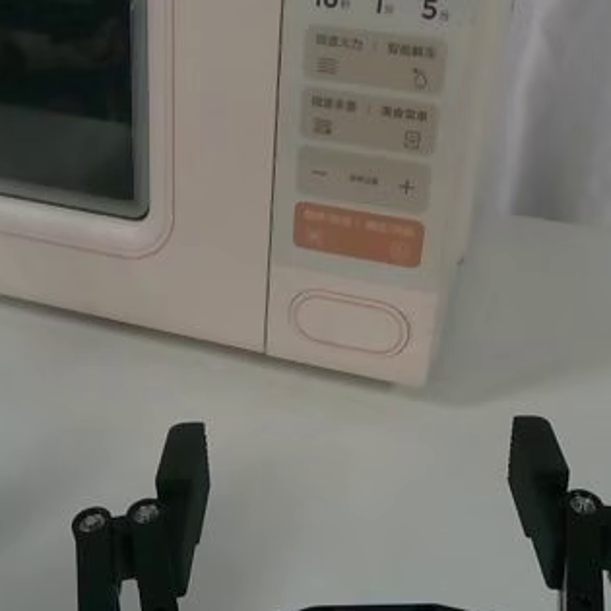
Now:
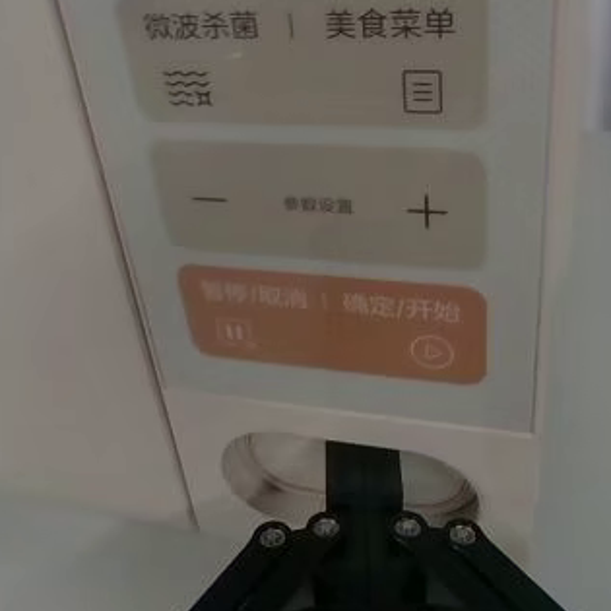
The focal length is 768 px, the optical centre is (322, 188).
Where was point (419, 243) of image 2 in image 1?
[401, 200]
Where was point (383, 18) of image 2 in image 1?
[402, 111]
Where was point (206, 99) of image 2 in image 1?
[328, 131]
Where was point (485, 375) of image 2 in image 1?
[420, 263]
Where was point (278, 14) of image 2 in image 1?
[364, 104]
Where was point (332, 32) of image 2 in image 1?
[383, 113]
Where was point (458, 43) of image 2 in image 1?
[427, 124]
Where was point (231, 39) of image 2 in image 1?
[344, 110]
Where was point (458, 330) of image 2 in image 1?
[411, 241]
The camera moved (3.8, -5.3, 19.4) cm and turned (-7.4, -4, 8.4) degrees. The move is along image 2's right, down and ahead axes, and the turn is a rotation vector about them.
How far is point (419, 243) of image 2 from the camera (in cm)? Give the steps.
Same point in image 1: (401, 200)
Lens distortion: small
With the camera's turn undone = (401, 200) rotated by (7.4, 4, -8.4) degrees = (450, 84)
Parallax in y = 84 - 243 = -159 px
Pixels from centre = 84 - 188 = -104 px
Depth = (focal length × move down - pixels from centre × move ahead) / parallax = (768 × (-5.3) - (-104) × 19.4) / (-159) = (-4070.4 - (-2017.6)) / (-159) = -2052.8 / (-159) = 12.9 cm
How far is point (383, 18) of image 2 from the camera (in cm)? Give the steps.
Same point in image 1: (402, 111)
Lens distortion: small
With the camera's turn undone = (402, 111) rotated by (7.4, 4, -8.4) degrees = (439, -7)
Parallax in x = 439 - 383 = 56 px
Pixels from centre = 439 - 322 = 117 px
Depth = (focal length × move right - pixels from centre × move ahead) / parallax = (768 × 3.8 - 117 × 19.4) / 56 = (2918.4 - 2269.8) / 56 = 648.6 / 56 = 11.6 cm
